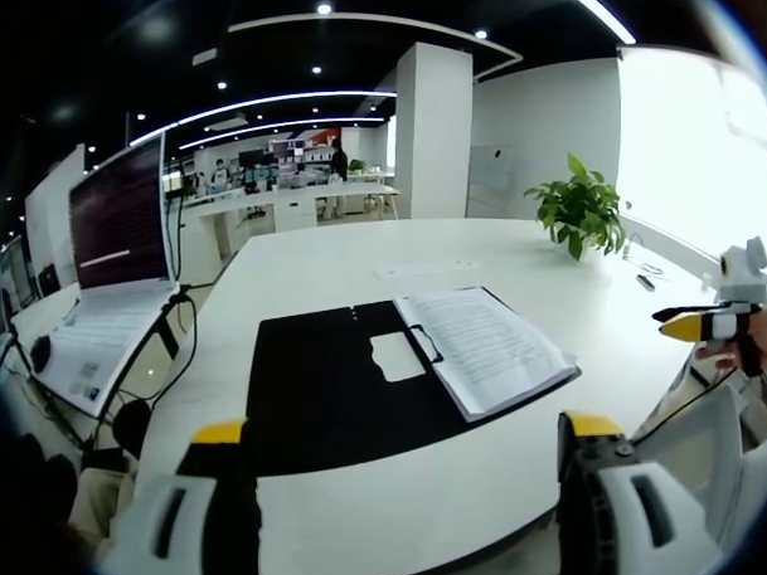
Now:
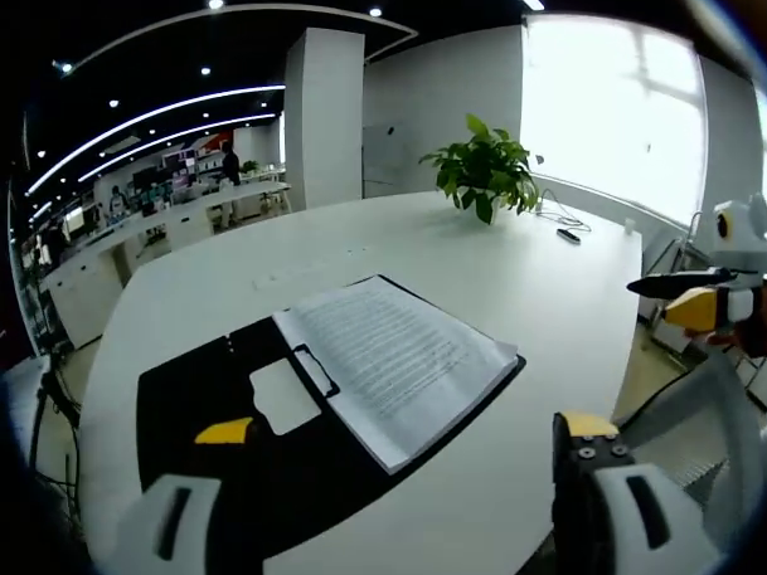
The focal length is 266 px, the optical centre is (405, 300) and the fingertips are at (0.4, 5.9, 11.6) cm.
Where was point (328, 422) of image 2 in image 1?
[429, 379]
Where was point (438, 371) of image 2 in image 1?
[517, 361]
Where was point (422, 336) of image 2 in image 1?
[509, 336]
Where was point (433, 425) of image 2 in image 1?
[506, 395]
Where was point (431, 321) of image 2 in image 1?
[517, 327]
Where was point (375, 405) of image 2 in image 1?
[468, 373]
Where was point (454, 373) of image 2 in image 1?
[527, 365]
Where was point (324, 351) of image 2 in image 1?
[435, 332]
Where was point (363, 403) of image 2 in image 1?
[459, 370]
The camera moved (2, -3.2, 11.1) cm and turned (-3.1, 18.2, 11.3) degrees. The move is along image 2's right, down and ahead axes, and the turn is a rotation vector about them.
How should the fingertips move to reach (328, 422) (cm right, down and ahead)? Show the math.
In image 1: (429, 379)
Lens distortion: too large to triangulate
Estimated depth: about 24.3 cm
Right of the camera: about -7.9 cm
Down from the camera: about 12.5 cm
From the fingertips = (right, down, depth) - fingertips = (-7.9, 12.5, 24.3) - (0.4, 5.9, 11.6) = (-8.3, 6.6, 12.7) cm
Between the fingers? no
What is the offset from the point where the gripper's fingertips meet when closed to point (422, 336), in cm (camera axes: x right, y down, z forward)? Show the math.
In image 1: (509, 336)
Lens distortion: small
With the camera's turn undone = (509, 336) rotated by (3.1, -18.2, -11.3) degrees = (423, 308)
Parallax in y = 308 - 336 = -28 px
Pixels from centre = 308 - 300 = 8 px
Depth = (focal length * move down - pixels from centre * move ahead) / parallax = (266 * (-3.2) - 8 * 11.1) / (-28) = (-851.2 - 88.8) / (-28) = -940 / (-28) = 33.6 cm
Right of the camera = (x - centre x) * depth / focal length = (422 - 405) * 33.6 / 266 = 2.1 cm
Down from the camera = (y - centre y) * depth / focal length = (336 - 300) * 33.6 / 266 = 4.5 cm
From the fingertips = (right, down, depth) - fingertips = (2.1, 4.5, 33.6) - (0.4, 5.9, 11.6) = (1.7, -1.4, 22.0) cm
Between the fingers? no
